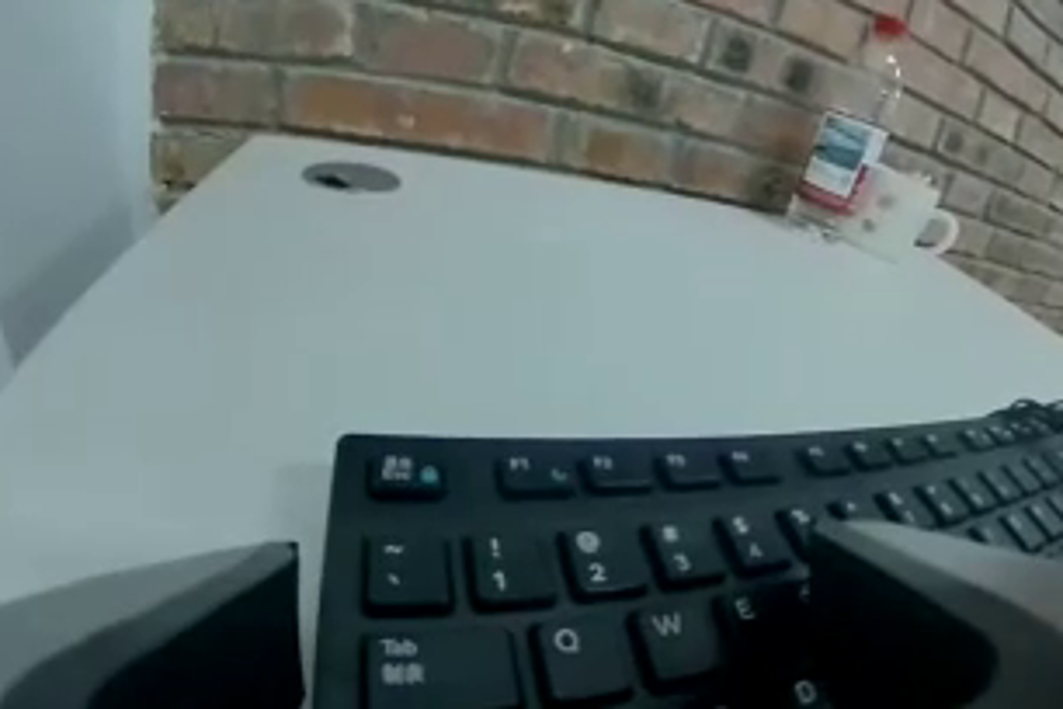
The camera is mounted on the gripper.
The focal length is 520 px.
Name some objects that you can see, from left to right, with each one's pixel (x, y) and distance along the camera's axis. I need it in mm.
1. clear plastic bottle: [835, 178]; 446 mm
2. white mug: [897, 213]; 476 mm

